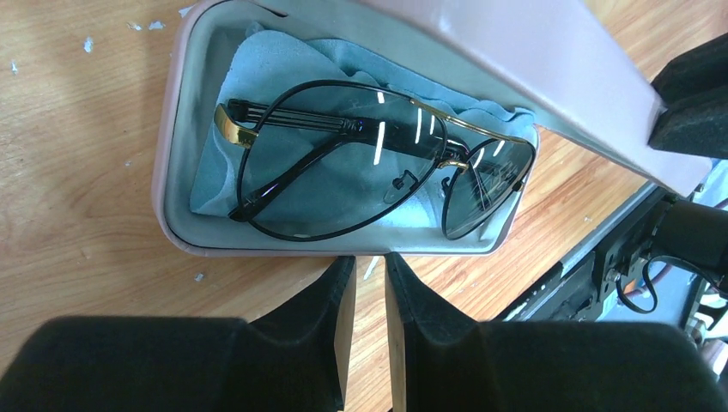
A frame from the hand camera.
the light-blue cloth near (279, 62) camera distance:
10.2 cm
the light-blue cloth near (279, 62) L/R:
left
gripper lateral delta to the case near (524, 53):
2.5 cm right
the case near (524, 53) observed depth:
5.6 cm
